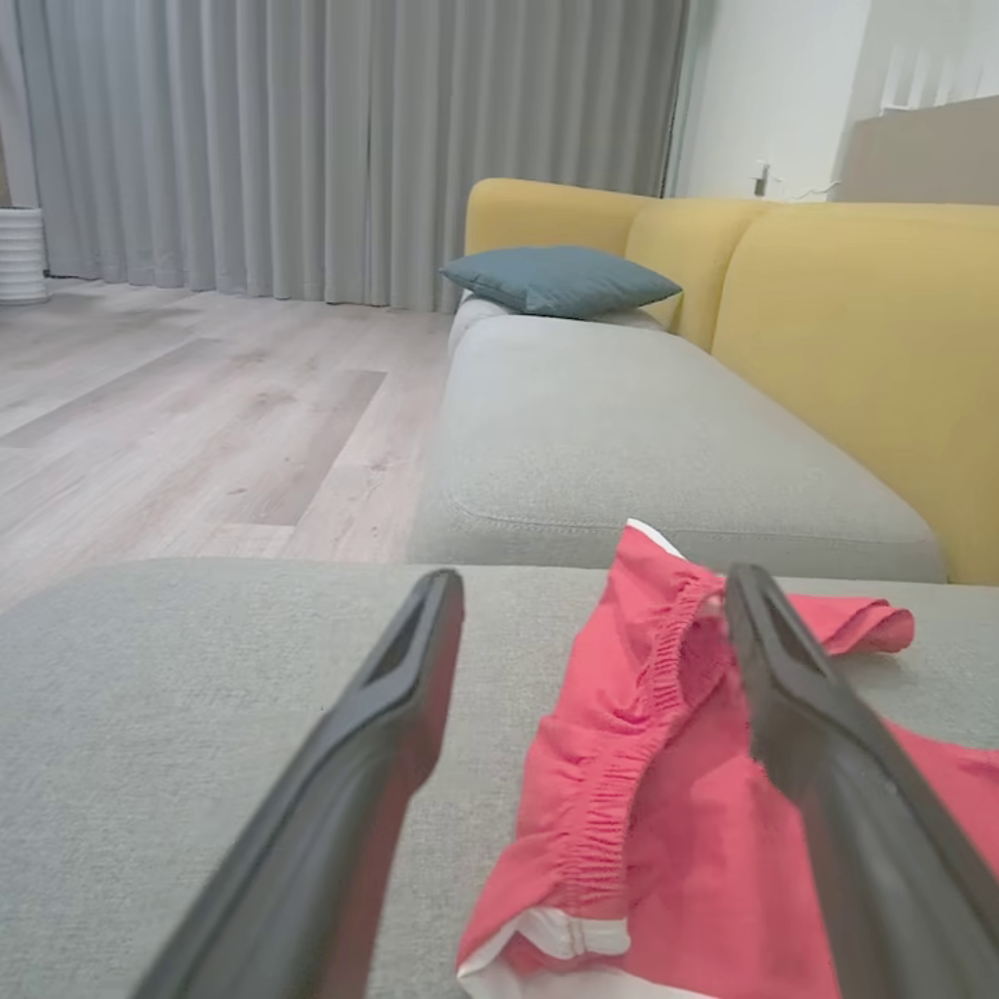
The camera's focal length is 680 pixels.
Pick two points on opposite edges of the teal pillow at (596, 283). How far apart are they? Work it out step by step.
True span ≈ 59.9 cm
Edge pixels: (453, 283), (676, 283)
Apparent span = 676 - 453 = 223 px
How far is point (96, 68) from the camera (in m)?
2.948
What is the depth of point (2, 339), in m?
2.172
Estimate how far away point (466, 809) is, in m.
0.270
